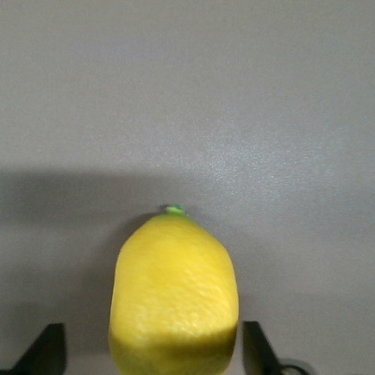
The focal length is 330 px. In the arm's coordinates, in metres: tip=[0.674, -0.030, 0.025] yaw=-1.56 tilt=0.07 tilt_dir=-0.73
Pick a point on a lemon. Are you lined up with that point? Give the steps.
Lemon: pixel (174, 302)
Going straight down, the gripper lands at: (154, 329)
Offset right in the image ≈ 0.008 m
Offset up in the image ≈ 0.026 m
Image right, in the arm's axes = (cos(yaw), sin(yaw)) = (cos(-1.56), sin(-1.56)) = (0.011, -1.000)
Image up, in the arm's axes = (-sin(yaw), cos(yaw)) = (1.000, 0.011)
Move = offset right * image right + offset up * image up = 0.008 * (0.011, -1.000) + 0.026 * (1.000, 0.011) = (0.026, -0.008) m
Goal = tip + move = (0.674, -0.030) + (0.026, -0.008) = (0.700, -0.038) m
Distance to move = sqrt(0.026^2 + (-0.008)^2) = 0.027 m
Lined up (within 0.02 m)? 0.027 >= 0.02, so no
